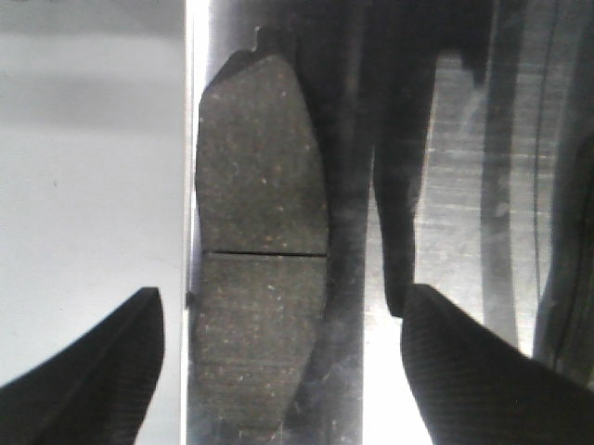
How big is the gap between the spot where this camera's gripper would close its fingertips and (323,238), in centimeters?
2.3

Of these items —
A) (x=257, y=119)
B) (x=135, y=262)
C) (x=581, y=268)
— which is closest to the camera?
(x=257, y=119)

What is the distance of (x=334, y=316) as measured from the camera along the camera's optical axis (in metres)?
0.139

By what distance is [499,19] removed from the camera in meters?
0.128

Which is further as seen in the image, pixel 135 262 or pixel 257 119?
pixel 135 262

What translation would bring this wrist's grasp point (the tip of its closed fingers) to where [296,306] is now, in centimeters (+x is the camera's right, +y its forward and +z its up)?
(0.3, 0.3, 0.2)

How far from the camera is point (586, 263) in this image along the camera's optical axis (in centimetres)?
13.2

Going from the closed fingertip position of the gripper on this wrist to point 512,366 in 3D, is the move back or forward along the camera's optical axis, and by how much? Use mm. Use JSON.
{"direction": "back", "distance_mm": 42}

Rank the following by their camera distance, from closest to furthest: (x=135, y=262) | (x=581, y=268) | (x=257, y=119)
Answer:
(x=257, y=119) < (x=581, y=268) < (x=135, y=262)

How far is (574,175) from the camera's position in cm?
13.0

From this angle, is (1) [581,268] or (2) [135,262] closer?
(1) [581,268]

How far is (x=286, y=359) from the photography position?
127 mm

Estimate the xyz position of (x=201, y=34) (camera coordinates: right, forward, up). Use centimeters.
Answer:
(-2.5, 13.7, 5.0)

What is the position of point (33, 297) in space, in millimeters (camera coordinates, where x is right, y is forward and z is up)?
(-471, 869, -178)

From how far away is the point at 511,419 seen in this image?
0.071 m

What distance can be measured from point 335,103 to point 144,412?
0.091 m

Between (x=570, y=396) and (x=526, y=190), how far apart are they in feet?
0.274

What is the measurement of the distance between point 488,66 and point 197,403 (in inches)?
5.14

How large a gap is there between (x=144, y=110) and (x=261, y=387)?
78.8 cm

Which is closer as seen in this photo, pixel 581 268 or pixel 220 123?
pixel 220 123

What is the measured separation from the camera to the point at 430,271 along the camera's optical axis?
0.458ft

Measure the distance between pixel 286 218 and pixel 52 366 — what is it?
61 mm

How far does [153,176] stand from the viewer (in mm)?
860

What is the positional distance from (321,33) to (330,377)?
104 mm

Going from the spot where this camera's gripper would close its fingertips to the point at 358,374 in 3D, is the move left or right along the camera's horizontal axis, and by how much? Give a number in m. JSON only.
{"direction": "right", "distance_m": 0.023}

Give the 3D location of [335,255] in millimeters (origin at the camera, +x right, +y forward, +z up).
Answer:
(14, 129, -15)

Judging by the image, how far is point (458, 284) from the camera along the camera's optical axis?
140 mm
